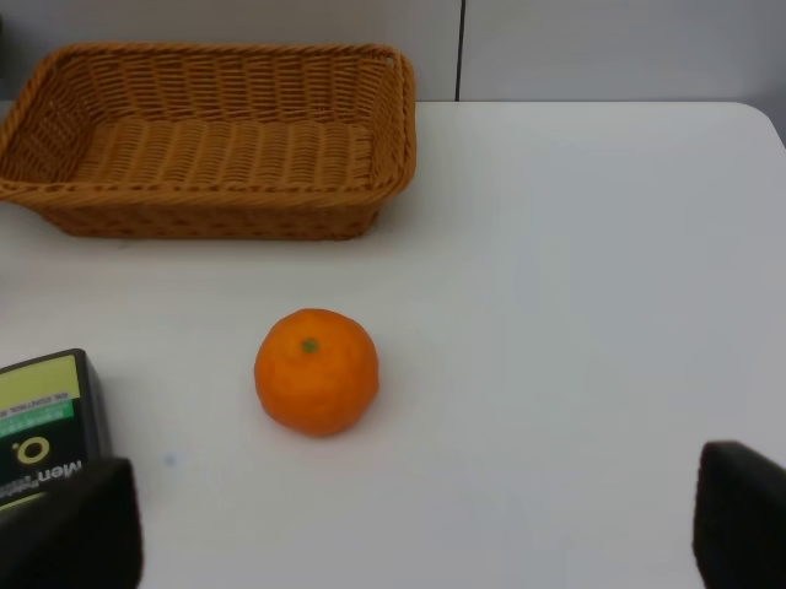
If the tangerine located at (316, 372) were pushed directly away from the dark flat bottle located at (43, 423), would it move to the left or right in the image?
Right.
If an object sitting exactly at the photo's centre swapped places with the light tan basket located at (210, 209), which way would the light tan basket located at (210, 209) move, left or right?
Right.
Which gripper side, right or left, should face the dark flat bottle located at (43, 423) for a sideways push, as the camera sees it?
Left.
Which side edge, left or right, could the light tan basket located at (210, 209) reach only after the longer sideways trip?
Right.
